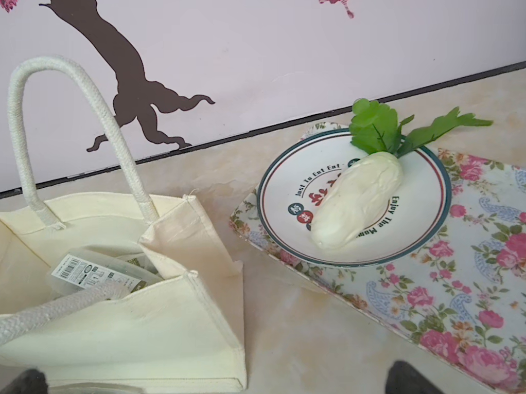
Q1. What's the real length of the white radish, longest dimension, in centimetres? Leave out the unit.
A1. 12.4

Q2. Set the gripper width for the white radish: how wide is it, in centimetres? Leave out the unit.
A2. 5.6

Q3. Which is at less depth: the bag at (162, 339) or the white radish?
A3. bag

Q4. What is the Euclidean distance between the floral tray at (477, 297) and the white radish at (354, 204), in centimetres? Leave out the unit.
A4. 12.3

